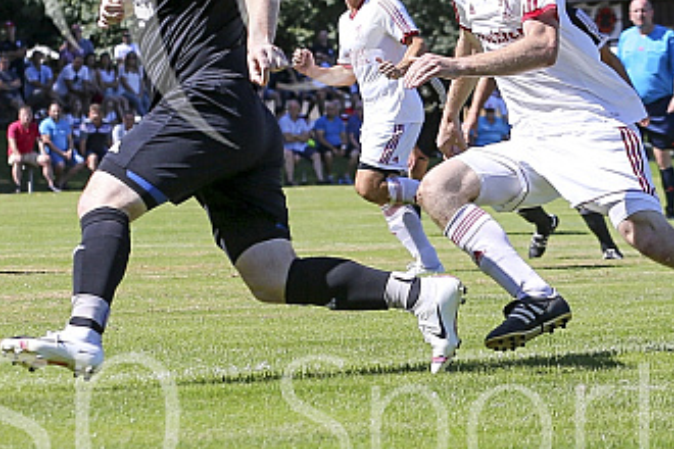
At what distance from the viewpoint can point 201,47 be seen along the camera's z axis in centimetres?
716

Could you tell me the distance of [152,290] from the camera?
11.8 m

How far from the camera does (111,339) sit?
28.5 feet

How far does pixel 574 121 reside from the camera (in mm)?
8198

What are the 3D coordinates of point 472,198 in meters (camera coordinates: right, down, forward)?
(0.59, -0.11, 8.14)

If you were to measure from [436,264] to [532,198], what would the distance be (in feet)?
14.2

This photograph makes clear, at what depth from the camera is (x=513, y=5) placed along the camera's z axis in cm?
804

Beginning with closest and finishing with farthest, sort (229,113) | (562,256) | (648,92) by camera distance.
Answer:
1. (229,113)
2. (562,256)
3. (648,92)

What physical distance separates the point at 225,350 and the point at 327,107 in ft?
93.5

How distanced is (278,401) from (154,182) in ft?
3.28

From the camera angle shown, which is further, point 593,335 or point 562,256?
point 562,256

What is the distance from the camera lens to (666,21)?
55645 millimetres

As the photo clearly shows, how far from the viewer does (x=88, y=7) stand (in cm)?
5248

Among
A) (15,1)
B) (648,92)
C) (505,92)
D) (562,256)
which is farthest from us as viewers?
(15,1)

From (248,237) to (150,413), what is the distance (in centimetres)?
127

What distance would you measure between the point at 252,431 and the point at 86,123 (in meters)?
29.0

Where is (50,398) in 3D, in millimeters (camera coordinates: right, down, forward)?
(-1022, 622, 6590)

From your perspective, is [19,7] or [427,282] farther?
[19,7]

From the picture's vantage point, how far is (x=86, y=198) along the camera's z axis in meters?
7.18

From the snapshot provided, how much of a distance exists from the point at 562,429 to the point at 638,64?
44.9ft

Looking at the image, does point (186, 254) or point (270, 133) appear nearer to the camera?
point (270, 133)

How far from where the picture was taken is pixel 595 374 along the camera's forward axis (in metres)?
7.46

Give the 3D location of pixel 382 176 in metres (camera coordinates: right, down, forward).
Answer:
(0.32, -0.33, 12.94)
